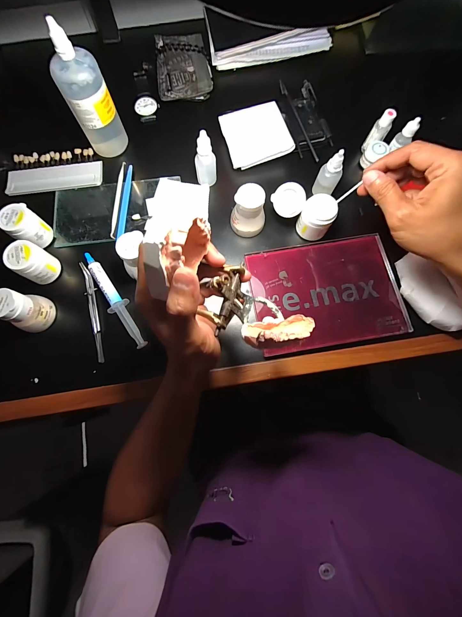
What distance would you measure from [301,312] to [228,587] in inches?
11.10

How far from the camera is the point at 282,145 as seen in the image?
15.83 inches

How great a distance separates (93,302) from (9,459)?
5.385 ft

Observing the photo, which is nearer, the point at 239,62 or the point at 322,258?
the point at 322,258

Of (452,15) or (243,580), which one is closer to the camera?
(243,580)

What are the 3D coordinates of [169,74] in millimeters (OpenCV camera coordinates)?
(-103, -389, 421)

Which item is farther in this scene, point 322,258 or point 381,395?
point 381,395

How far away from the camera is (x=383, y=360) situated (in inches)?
13.73

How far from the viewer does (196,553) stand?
24.1cm

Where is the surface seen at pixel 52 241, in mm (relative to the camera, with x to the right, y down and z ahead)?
(-272, -102, 374)

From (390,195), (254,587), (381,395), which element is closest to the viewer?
(254,587)

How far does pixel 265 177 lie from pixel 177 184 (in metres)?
0.14

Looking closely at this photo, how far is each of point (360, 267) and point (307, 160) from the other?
19.4cm

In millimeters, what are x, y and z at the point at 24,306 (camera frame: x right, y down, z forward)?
(-257, -3, 304)

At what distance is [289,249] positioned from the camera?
376mm

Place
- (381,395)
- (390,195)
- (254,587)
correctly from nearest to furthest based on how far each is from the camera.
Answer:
1. (254,587)
2. (390,195)
3. (381,395)

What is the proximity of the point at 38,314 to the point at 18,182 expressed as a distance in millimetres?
240

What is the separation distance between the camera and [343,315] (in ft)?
1.16

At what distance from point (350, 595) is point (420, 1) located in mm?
894

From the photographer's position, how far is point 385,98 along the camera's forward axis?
515 millimetres

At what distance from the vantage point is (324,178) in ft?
1.24

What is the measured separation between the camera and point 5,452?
51.56 inches

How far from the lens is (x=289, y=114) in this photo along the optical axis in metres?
0.41
